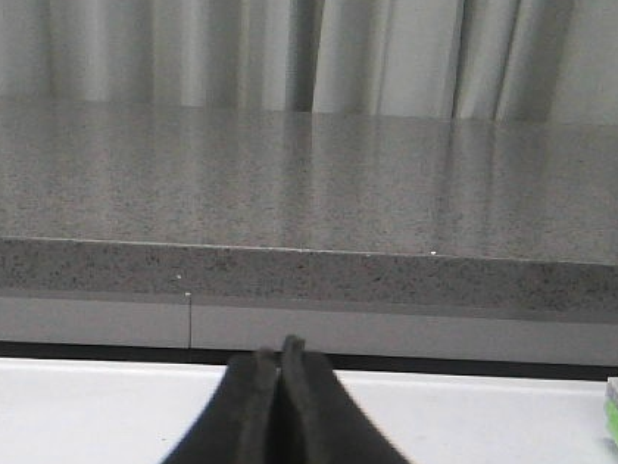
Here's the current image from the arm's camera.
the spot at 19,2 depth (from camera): 104.7cm.
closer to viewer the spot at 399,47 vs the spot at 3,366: The spot at 3,366.
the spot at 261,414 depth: 9.8cm.
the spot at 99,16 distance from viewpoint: 104.0cm.
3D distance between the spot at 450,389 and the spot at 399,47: 66.7cm.
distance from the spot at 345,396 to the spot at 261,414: 1.3cm.
